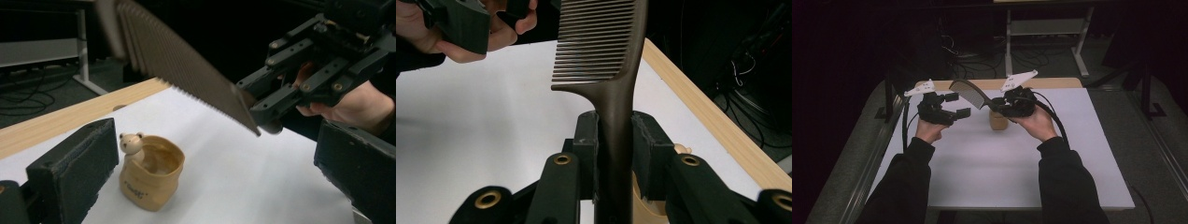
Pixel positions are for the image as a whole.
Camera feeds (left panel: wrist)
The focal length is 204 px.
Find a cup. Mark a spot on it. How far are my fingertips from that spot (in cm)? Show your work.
Where the fingertips would meet: at (215, 125), depth ≈ 11.4 cm
Cup: at (149, 179), depth ≈ 24.4 cm
Forward = object depth − fingertip depth = 24.4 − 11.4 = 13.0 cm
Right of the fingertips ≈ -6.8 cm
Down from the fingertips ≈ 7.4 cm
Distance = √(forward² + right² + down²) = √(13.0² + (-6.8)² + 7.4²) = 16.4 cm
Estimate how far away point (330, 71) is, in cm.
16.1
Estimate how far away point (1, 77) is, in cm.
156.3
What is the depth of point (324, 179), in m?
0.421
